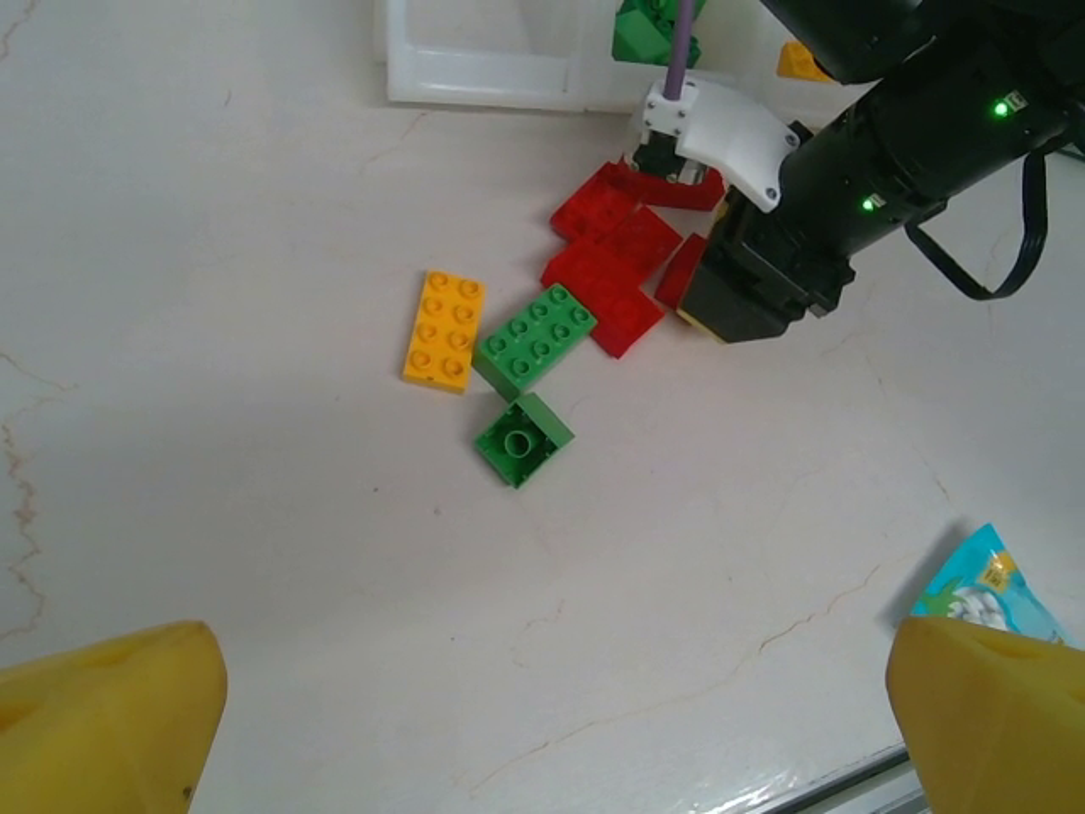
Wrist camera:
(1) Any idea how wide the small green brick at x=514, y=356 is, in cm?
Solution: 3.1
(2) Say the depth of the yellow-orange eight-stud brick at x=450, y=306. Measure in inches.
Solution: 13.6
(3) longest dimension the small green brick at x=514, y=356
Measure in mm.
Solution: 65
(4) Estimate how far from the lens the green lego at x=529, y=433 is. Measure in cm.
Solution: 31.9
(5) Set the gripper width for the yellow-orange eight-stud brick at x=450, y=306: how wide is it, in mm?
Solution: 30
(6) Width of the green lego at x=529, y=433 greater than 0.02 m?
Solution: yep
